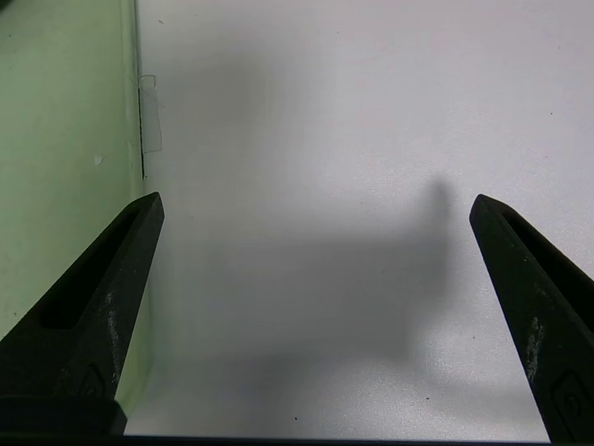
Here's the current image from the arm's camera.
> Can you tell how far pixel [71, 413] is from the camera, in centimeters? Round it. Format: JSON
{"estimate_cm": 6}
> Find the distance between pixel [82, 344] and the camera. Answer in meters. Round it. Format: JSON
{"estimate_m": 0.07}
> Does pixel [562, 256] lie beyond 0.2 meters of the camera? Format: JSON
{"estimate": false}
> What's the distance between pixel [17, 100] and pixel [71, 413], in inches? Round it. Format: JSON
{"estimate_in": 6}
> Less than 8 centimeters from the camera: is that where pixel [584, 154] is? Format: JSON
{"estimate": false}
